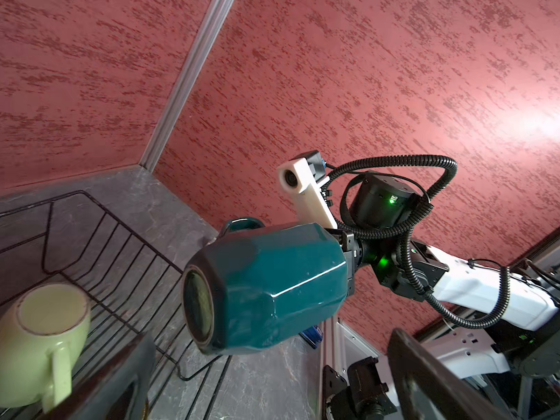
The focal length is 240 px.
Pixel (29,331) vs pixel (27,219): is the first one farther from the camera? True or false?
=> false
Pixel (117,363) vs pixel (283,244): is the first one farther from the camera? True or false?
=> false
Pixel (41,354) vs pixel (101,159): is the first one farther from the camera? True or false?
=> false
